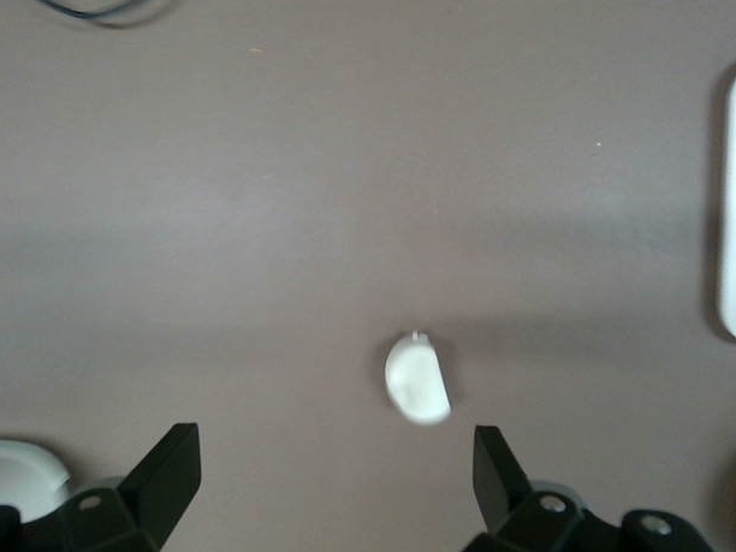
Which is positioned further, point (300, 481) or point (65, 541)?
point (300, 481)

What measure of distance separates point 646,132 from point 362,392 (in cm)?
30.3

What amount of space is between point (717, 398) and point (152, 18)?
547 mm

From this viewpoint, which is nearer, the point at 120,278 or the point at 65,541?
the point at 65,541

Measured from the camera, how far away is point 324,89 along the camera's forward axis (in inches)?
14.38

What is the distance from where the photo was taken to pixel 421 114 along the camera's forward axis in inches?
14.31

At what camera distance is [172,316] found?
39.2cm

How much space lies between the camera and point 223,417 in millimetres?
399

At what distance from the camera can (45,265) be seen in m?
0.392

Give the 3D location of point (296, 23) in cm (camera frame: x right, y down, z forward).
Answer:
(-5.6, -19.7, 36.1)

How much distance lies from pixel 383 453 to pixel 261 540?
0.137m

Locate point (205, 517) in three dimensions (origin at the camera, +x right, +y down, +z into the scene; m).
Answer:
(-0.145, 0.215, 0.410)

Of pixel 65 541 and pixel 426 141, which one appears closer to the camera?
pixel 65 541

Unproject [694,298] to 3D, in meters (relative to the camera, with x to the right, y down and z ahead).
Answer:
(0.259, 0.018, 0.368)

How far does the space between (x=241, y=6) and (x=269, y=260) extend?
200mm

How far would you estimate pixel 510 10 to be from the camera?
35.2 centimetres

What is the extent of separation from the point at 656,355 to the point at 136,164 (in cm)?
45.0

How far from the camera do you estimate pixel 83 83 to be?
1.228ft

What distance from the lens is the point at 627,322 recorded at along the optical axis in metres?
0.373

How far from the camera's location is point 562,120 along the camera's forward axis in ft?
1.176

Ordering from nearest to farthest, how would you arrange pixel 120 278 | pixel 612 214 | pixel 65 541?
pixel 65 541 < pixel 612 214 < pixel 120 278

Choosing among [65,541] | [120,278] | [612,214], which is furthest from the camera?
[120,278]

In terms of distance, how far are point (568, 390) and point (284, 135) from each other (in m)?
0.309
